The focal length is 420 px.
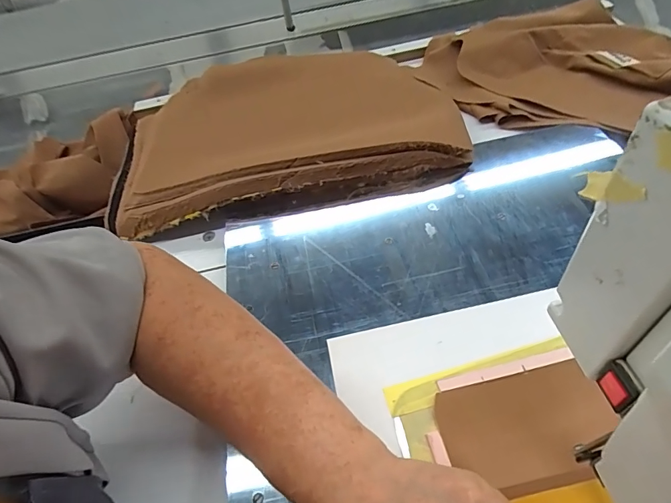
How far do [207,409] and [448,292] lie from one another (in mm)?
228

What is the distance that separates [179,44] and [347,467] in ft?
2.922

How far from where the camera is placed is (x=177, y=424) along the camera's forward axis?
0.365 meters

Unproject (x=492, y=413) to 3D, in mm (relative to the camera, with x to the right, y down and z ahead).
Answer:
(117, 120, 313)

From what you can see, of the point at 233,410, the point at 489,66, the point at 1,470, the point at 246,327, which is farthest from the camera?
the point at 489,66

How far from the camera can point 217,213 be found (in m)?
0.484

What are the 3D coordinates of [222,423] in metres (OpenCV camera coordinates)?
(-0.074, 0.112, 0.275)

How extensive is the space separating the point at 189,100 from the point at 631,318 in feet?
2.039

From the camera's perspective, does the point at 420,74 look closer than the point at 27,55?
Yes

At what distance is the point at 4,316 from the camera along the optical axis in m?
0.216

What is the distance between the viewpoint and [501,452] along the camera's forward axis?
29.6cm

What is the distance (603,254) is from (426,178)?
1.073 ft

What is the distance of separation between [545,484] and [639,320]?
6.97 inches

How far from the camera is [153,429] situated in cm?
36.3

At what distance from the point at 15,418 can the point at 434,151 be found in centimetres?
42.3

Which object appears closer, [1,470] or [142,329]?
[1,470]

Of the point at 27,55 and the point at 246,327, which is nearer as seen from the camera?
the point at 246,327

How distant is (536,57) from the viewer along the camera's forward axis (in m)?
0.615

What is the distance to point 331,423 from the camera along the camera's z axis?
26.2 cm

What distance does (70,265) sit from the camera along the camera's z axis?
0.255 meters

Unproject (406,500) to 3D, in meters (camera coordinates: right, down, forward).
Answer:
(0.040, 0.141, 0.238)

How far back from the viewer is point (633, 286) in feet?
0.514

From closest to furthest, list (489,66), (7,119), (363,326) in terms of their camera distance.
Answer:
(363,326), (489,66), (7,119)
